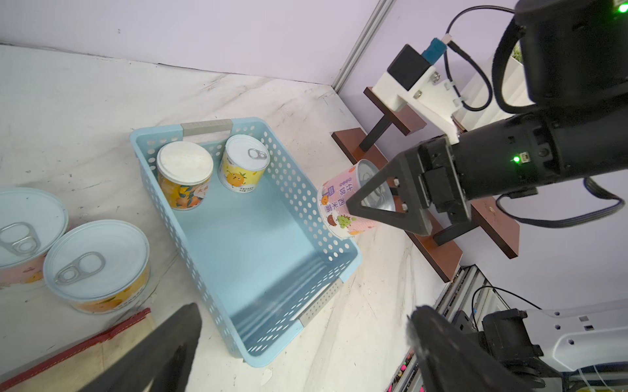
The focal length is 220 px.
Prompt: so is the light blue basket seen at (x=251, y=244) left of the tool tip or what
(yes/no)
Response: Yes.

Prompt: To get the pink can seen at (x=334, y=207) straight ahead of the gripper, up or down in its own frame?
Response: Down.

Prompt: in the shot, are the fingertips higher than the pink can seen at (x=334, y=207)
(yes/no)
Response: No.

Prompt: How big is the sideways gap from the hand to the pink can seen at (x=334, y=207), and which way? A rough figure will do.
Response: Right 3 cm.

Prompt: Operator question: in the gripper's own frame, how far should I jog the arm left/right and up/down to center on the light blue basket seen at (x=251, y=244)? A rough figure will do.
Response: Left 9 cm, down 14 cm.

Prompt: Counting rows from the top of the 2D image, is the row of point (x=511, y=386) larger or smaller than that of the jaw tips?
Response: Larger.

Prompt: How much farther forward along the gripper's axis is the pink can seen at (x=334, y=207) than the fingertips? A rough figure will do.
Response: 15 cm.

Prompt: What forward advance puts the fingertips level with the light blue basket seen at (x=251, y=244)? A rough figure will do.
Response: 22 cm.

